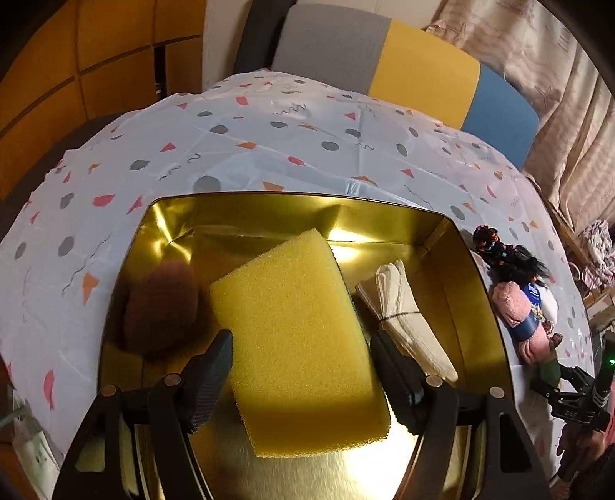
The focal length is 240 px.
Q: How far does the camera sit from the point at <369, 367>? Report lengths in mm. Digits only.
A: 91
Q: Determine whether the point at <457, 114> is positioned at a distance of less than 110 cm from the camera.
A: Yes
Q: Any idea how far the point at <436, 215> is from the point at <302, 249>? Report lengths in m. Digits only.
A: 0.157
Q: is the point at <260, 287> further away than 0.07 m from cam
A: Yes
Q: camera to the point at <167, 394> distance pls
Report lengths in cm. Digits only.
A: 6.1
